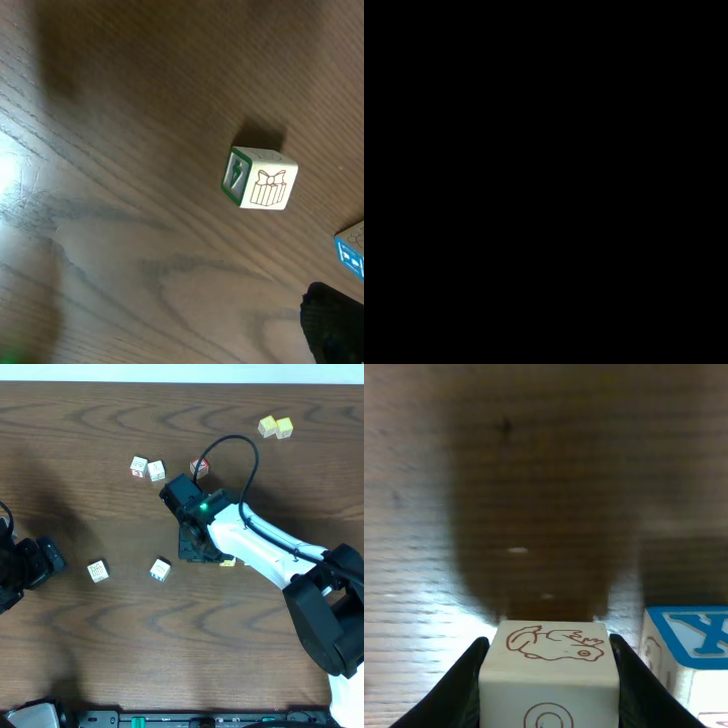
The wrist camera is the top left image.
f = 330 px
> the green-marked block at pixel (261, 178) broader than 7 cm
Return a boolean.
false
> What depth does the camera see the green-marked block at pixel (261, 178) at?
approx. 18.5 cm
